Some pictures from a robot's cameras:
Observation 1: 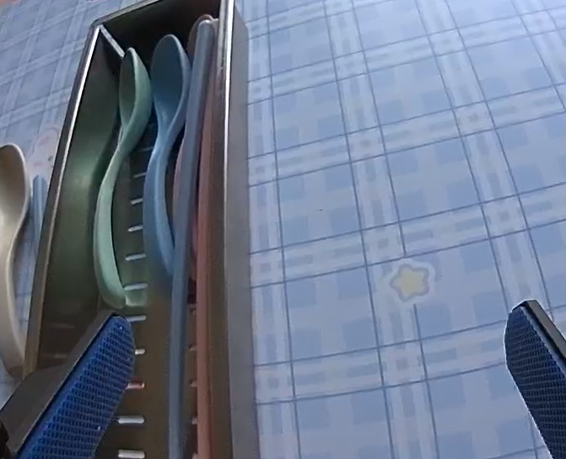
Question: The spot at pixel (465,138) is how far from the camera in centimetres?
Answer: ~21.5 centimetres

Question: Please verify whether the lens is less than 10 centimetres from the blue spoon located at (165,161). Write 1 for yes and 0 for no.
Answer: 0

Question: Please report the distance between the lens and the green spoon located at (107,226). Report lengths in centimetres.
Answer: ~23.7 centimetres

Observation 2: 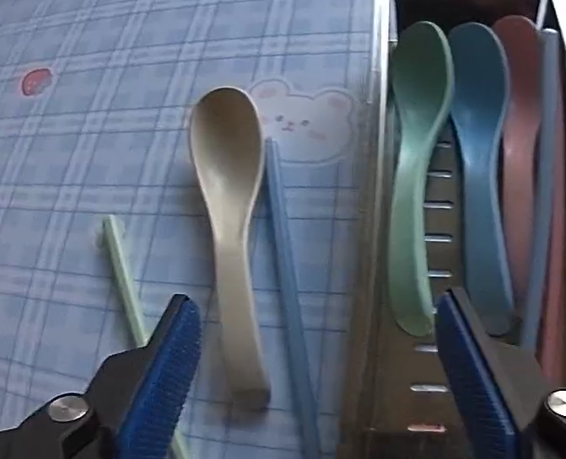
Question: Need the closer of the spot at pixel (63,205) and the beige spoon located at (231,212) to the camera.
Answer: the beige spoon located at (231,212)

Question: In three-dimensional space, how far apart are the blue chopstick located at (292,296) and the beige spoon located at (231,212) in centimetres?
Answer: ~4.6 centimetres

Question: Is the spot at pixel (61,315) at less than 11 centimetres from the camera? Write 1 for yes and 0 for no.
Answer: 0

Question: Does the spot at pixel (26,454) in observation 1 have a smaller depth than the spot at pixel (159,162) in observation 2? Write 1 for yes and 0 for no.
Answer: 1

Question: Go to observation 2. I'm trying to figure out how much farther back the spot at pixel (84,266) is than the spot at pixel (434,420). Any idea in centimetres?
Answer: ~6.2 centimetres

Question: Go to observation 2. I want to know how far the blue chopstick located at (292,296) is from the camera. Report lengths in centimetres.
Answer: ~21.4 centimetres

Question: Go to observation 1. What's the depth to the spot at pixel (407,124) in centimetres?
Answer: ~22.8 centimetres

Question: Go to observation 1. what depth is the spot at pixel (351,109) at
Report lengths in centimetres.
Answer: ~24.2 centimetres

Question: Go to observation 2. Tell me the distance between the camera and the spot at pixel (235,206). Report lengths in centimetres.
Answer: ~22.7 centimetres

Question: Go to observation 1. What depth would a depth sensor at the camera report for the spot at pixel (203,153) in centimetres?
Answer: ~22.6 centimetres

